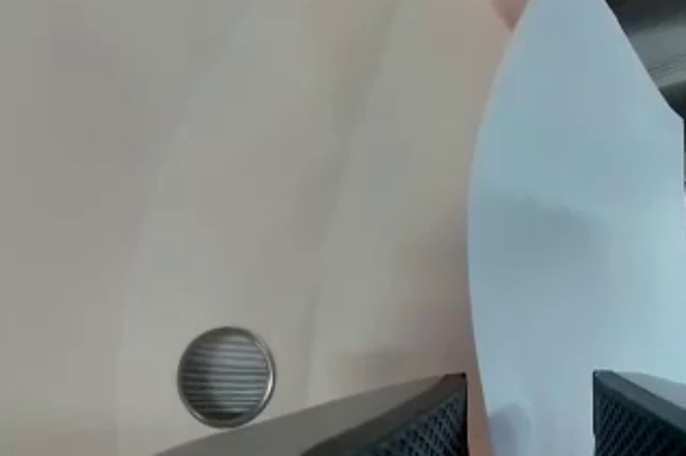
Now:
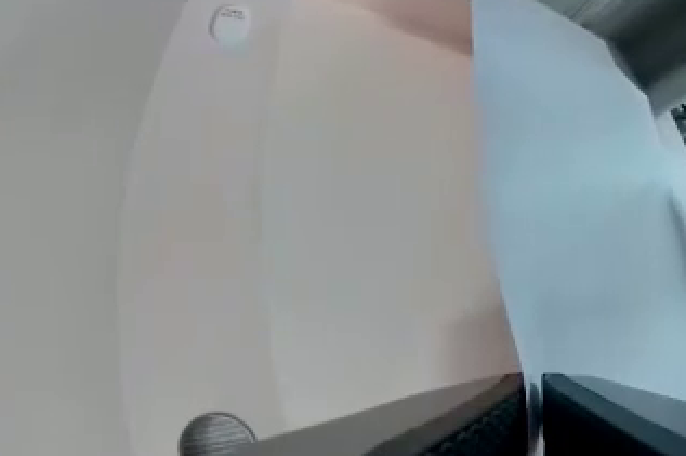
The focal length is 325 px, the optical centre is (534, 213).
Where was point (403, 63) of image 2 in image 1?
[500, 54]
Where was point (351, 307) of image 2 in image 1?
[403, 260]
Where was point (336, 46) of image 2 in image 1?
[454, 10]
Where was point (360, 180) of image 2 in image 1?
[443, 142]
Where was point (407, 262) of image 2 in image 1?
[460, 235]
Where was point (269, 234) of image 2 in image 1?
[350, 155]
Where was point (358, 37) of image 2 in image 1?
[472, 11]
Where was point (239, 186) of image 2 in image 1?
[336, 94]
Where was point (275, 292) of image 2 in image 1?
[338, 217]
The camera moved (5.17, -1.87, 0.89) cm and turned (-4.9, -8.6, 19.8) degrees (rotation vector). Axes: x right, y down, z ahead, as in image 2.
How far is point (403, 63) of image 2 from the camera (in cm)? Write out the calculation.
Match in image 1: (500, 54)
Lens distortion: too large to triangulate
Depth by eye ≈ 18.6 cm
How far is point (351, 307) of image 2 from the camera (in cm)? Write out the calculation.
Match in image 1: (403, 260)
Lens distortion: too large to triangulate
Depth by eye ≈ 12.6 cm
